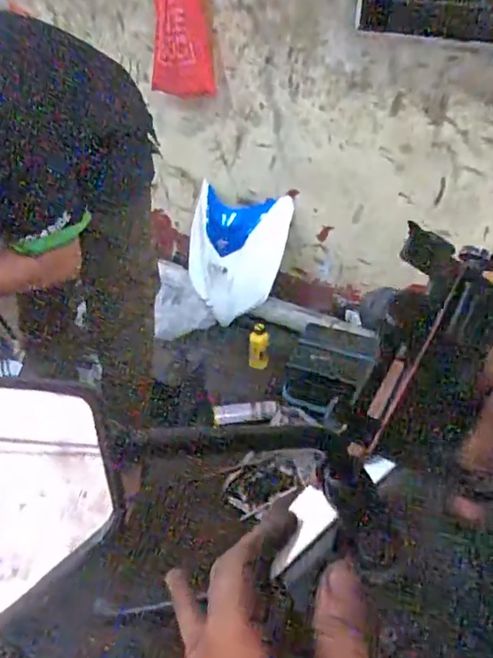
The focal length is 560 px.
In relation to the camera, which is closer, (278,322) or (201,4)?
(201,4)

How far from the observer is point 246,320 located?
1.925 metres

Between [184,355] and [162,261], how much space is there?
622mm

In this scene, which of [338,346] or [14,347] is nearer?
[14,347]

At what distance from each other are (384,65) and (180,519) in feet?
4.022

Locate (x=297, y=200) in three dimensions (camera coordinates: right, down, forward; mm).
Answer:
(162, -406, 1760)

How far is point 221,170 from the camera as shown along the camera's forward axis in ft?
5.962

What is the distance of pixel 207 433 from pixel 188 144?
0.933 metres

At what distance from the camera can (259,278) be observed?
6.197 feet

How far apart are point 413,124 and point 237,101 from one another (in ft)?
1.917

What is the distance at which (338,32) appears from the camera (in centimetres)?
139.8

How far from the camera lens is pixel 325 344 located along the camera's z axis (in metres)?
1.595

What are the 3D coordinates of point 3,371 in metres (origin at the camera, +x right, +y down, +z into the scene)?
(-0.431, 0.075, 0.992)

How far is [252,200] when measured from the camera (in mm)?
1839

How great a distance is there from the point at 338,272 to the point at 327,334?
0.266 metres

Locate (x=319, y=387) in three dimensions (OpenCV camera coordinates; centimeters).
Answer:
(20.0, 16.1, 158.7)

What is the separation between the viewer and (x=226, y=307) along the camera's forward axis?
1962 mm

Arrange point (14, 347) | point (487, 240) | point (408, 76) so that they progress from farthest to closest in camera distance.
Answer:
point (487, 240) → point (408, 76) → point (14, 347)

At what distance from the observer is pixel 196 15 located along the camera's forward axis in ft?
4.911

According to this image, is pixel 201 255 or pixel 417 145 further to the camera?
pixel 201 255

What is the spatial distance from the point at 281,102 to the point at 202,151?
366 mm

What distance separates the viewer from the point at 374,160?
1.533m

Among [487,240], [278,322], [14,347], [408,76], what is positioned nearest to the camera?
[14,347]
